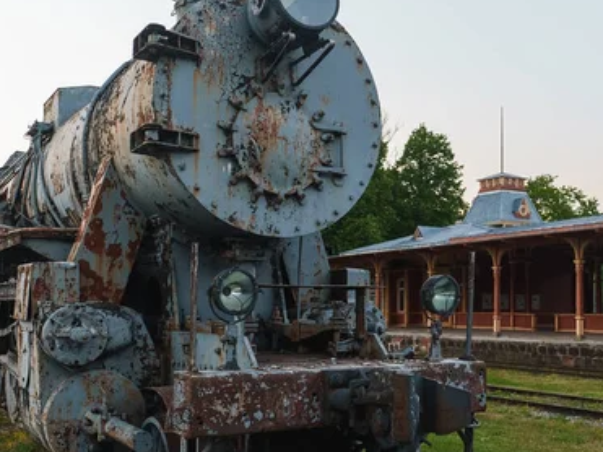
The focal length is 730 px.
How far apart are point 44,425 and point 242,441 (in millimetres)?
1225

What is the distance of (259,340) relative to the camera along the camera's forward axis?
5269 mm

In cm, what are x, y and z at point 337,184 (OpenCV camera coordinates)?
(26, -30, 530)

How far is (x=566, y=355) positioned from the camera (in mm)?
18774

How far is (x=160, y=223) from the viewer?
5178 millimetres

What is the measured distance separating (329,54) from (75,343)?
2674 millimetres

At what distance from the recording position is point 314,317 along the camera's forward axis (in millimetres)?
5250

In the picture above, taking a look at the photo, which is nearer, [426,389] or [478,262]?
[426,389]

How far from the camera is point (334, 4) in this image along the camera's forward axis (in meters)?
4.78

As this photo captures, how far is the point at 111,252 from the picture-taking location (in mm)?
5108

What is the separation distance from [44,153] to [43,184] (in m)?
0.41

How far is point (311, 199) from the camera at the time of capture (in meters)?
5.16

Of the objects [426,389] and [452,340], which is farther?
[452,340]

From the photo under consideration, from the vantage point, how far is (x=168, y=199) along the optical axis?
482 centimetres

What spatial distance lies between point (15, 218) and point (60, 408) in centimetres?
453

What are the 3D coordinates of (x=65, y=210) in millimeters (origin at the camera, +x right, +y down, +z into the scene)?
(-2051, -132, 6439)

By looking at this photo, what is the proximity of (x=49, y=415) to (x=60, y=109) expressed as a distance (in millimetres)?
4017

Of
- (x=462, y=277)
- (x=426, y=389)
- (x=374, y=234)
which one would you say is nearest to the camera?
(x=426, y=389)

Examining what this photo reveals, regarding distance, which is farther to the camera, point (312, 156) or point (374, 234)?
point (374, 234)

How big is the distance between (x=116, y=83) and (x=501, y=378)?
1319 centimetres

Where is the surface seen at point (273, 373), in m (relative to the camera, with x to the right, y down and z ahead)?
(-0.14, 0.77, 3.81)

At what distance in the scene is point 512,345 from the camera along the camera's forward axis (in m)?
20.3

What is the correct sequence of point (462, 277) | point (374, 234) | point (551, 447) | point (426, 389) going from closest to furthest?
point (426, 389) < point (551, 447) < point (462, 277) < point (374, 234)
